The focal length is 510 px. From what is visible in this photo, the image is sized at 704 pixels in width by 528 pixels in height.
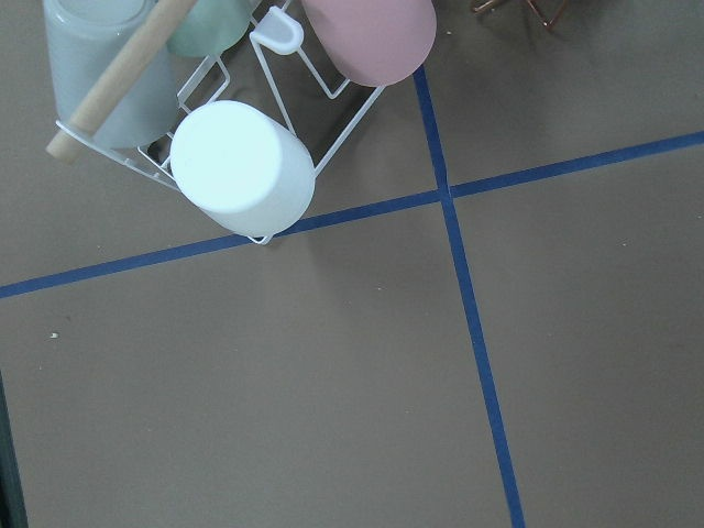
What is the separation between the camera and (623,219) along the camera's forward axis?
1.315 ft

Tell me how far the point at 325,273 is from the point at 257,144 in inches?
6.83

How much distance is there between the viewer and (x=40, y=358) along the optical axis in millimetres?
436

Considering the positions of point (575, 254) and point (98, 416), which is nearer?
point (575, 254)

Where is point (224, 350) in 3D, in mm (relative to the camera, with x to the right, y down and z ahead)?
(-105, 69, 423)

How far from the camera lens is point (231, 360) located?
422 mm

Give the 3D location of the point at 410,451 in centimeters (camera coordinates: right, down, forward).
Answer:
(4.6, 14.7, 40.8)

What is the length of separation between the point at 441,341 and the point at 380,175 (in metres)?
0.143

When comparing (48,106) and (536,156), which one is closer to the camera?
(536,156)

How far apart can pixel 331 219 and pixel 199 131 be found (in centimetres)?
17.2

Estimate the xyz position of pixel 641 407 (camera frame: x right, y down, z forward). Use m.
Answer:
(0.224, 0.109, 0.395)

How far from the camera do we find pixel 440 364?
40.9cm

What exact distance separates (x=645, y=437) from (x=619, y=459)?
26 millimetres

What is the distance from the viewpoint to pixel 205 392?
42.3 centimetres

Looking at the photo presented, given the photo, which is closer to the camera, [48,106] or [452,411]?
[452,411]

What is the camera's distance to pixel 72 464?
1.412 feet

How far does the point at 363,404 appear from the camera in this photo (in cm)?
41.2

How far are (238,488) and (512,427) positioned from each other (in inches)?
8.91

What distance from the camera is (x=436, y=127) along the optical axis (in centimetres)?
41.5

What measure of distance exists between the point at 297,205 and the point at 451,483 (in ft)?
0.836

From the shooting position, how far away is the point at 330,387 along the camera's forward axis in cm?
41.5
